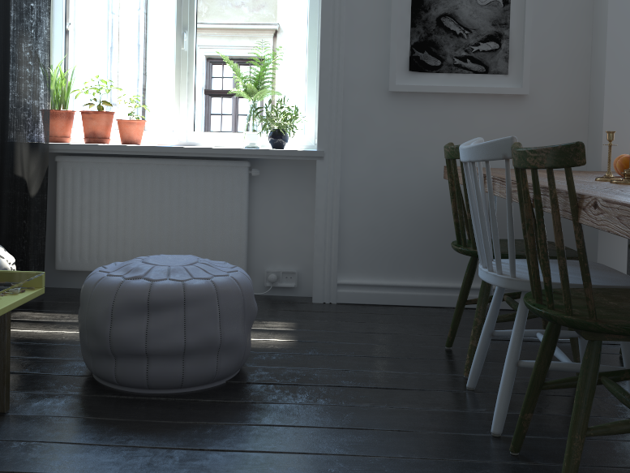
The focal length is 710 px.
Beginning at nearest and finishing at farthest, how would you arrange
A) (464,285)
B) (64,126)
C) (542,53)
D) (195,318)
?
1. (195,318)
2. (464,285)
3. (542,53)
4. (64,126)

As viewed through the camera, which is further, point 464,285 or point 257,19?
point 257,19

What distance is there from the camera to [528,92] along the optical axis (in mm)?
3478

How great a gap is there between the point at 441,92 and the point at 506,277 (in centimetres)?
165

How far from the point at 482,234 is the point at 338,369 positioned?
0.79 m

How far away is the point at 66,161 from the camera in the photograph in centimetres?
364

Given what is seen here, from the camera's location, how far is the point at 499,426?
2.06 meters

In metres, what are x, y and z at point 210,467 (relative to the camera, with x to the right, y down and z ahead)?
(-0.26, 0.57, 1.83)

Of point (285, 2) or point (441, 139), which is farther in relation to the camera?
point (285, 2)

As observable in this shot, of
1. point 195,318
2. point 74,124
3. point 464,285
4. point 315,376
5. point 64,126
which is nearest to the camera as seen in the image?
point 195,318

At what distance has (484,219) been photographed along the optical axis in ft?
6.96

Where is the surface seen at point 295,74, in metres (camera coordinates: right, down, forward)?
(-0.11, -0.93, 4.01)

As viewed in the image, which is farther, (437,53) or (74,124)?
(74,124)

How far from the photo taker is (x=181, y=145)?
4.07 m

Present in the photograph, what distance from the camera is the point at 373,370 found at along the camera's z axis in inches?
103

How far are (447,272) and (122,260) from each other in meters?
1.66

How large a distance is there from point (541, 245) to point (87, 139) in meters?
2.81

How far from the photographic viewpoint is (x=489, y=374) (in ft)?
8.58

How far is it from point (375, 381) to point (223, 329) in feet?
1.83

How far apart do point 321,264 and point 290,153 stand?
58 centimetres

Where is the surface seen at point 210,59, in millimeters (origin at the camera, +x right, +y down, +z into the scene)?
(-600, -1012, 4011)

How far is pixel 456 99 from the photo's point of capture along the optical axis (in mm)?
3527

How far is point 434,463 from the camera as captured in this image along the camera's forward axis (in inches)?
74.3
